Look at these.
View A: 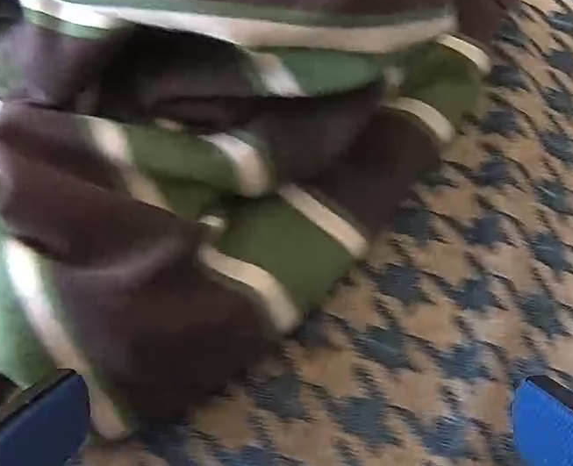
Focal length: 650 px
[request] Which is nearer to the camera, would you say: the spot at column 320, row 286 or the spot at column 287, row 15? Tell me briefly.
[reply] The spot at column 287, row 15, I think.
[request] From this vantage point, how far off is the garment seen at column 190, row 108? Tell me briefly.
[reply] The camera is 0.159 metres from the garment seen at column 190, row 108.
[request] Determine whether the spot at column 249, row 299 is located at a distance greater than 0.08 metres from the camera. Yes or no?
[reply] yes
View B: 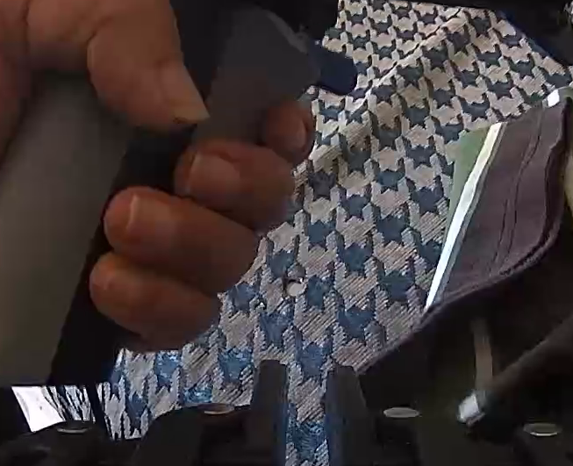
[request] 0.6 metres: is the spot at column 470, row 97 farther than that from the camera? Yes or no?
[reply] no
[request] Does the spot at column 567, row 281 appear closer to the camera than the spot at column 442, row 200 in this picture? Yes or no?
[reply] yes
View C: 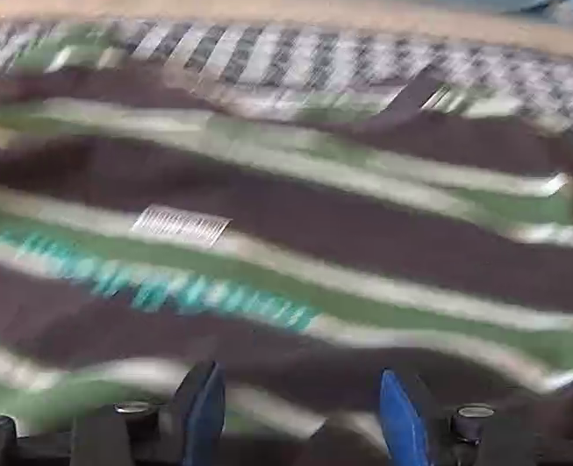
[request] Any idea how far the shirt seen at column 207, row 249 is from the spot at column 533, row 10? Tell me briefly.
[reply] Roughly 0.328 metres in a straight line.
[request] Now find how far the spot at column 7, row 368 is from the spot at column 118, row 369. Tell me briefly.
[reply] Around 0.042 metres, point to point.
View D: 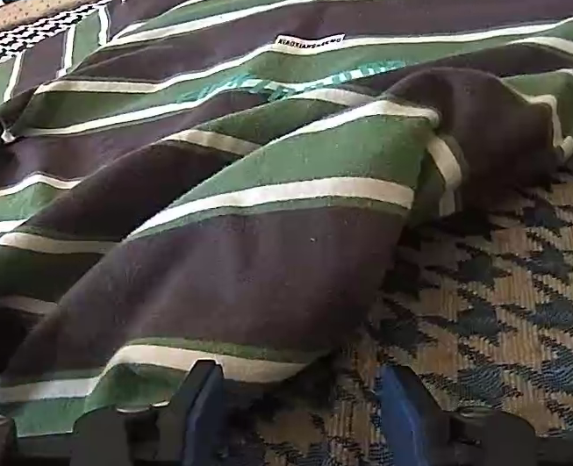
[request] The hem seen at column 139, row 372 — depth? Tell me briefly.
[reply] Maybe 0.187 metres.
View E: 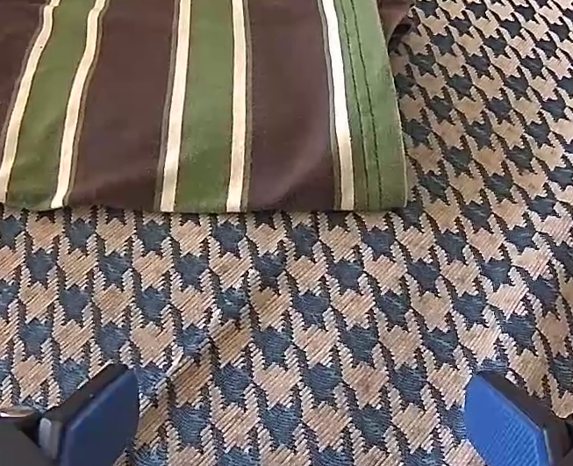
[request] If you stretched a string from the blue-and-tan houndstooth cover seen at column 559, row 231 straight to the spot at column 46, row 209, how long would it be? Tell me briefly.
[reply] Estimated: 0.225 metres.
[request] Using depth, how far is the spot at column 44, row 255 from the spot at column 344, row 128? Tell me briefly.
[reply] About 0.141 metres, straight-line.
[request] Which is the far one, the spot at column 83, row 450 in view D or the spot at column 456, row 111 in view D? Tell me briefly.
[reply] It's the spot at column 456, row 111 in view D.
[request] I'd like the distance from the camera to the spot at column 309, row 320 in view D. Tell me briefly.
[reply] 0.178 metres, roughly.
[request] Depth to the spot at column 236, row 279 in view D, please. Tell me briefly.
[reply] I'd estimate 0.189 metres.
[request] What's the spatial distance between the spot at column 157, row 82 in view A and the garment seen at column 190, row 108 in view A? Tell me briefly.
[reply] That's roughly 0.011 metres.
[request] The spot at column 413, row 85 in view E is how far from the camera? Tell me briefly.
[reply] Its depth is about 0.337 metres.
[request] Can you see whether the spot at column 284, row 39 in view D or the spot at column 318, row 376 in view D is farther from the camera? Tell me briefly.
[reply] The spot at column 284, row 39 in view D is the farther one.
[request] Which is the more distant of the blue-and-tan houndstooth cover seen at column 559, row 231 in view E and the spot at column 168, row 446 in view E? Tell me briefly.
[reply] Farther: the blue-and-tan houndstooth cover seen at column 559, row 231 in view E
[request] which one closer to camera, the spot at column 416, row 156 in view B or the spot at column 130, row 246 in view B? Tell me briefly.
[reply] I'd say the spot at column 130, row 246 in view B.
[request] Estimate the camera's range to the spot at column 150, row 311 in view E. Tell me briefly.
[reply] Looks like 0.253 metres.
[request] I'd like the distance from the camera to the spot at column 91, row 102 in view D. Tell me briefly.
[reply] It's 0.381 metres away.
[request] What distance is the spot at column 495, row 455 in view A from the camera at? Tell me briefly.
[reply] Around 0.151 metres.
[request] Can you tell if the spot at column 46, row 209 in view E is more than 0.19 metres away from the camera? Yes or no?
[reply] yes
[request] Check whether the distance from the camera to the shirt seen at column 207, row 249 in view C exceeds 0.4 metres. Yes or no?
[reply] no
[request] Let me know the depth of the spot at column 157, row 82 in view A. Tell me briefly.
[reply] Looks like 0.157 metres.
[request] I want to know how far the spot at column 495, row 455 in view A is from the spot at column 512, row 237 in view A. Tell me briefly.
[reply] Approximately 0.064 metres.
